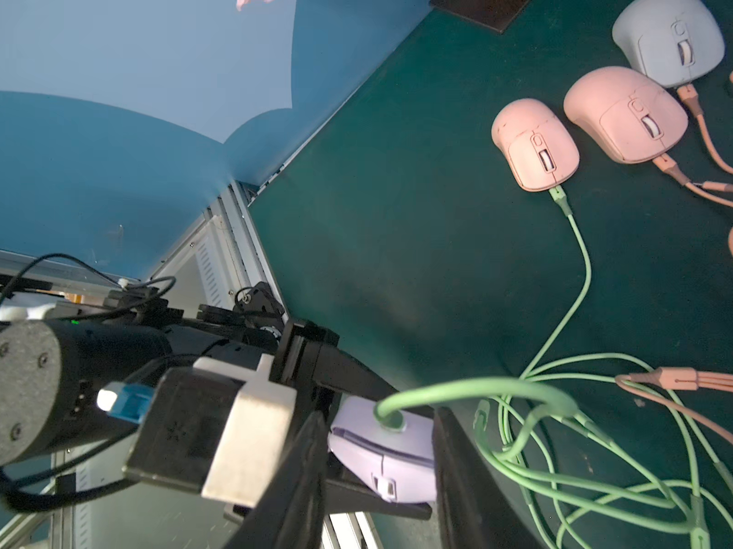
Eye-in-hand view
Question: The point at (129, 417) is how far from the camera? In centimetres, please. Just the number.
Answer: 12.3

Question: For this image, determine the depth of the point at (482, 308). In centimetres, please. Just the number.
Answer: 31.9

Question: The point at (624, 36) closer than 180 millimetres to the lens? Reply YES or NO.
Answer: NO

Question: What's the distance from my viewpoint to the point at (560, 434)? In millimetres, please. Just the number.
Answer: 266

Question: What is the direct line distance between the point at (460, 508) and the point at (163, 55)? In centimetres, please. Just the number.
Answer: 52.8

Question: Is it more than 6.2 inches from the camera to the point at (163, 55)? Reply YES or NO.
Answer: YES

